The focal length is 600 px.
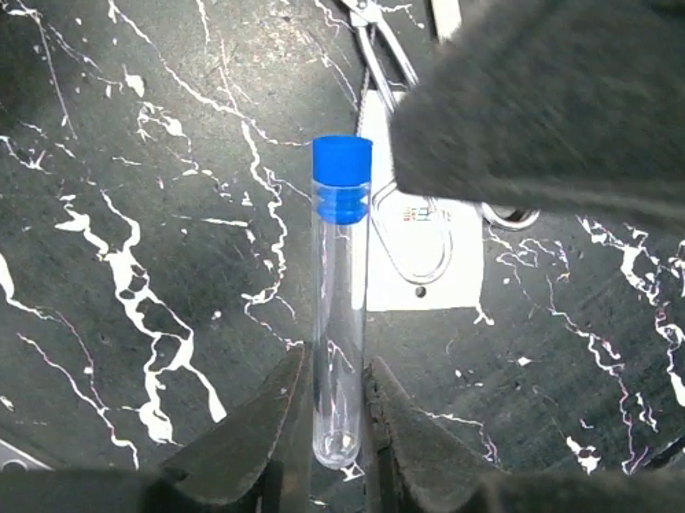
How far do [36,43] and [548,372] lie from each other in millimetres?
273

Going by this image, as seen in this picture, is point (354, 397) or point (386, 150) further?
point (386, 150)

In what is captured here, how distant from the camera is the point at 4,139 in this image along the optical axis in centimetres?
23.8

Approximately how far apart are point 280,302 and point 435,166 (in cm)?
20.1

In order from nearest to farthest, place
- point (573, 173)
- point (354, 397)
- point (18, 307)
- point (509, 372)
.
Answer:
1. point (573, 173)
2. point (354, 397)
3. point (18, 307)
4. point (509, 372)

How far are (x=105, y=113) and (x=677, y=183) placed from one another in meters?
0.229

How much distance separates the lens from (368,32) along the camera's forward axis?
254 millimetres

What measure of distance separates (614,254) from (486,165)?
0.830 ft

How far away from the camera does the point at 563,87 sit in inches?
2.45

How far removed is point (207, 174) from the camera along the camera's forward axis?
0.832 ft

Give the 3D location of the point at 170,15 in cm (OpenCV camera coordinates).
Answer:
(-6.9, -9.6, 24.2)

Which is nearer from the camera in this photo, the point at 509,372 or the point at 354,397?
the point at 354,397

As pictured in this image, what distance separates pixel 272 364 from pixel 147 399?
2.28 inches

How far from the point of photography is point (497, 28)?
62 millimetres

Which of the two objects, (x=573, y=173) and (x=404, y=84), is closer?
(x=573, y=173)

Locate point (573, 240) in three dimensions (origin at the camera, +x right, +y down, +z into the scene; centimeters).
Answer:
(11.2, -0.7, 28.8)

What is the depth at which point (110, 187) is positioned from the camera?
9.75 inches

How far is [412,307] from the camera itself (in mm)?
277

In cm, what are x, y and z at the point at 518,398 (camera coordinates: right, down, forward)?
(8.9, 7.2, 29.7)

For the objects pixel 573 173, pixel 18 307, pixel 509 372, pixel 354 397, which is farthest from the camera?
pixel 509 372

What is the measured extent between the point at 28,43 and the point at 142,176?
0.213ft

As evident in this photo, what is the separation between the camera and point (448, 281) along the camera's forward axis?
0.912 ft

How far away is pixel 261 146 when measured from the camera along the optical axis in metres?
0.256
